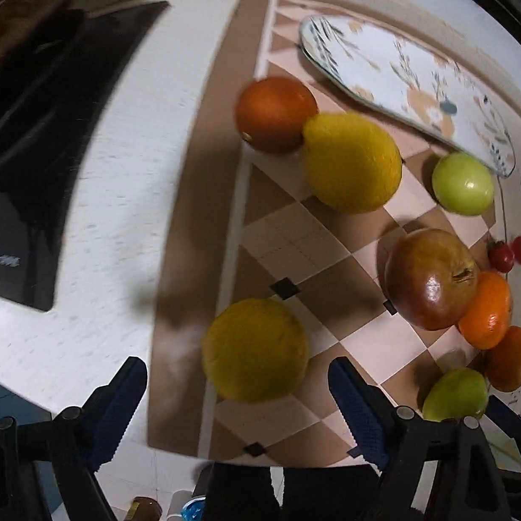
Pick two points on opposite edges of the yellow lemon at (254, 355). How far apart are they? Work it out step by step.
Real size ≈ 5.0 cm
Edges: (254, 298), (254, 401)
Size in the image = 401 − 298 = 103 px
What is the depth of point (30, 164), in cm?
14.8
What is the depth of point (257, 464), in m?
0.144
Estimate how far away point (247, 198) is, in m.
0.148
